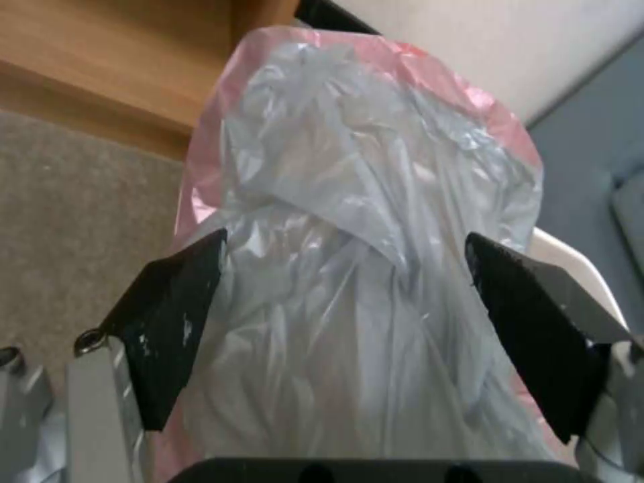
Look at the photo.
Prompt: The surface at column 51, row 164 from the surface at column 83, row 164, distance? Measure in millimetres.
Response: 27 millimetres.

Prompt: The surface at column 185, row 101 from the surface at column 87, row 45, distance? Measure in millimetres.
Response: 99 millimetres.

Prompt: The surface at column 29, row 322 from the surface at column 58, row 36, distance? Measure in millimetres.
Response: 208 millimetres.

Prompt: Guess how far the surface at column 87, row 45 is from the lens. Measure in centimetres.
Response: 33.3 centimetres.

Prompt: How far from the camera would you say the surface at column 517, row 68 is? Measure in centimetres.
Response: 73.7 centimetres.

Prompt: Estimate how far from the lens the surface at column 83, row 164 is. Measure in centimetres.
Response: 35.5 centimetres.

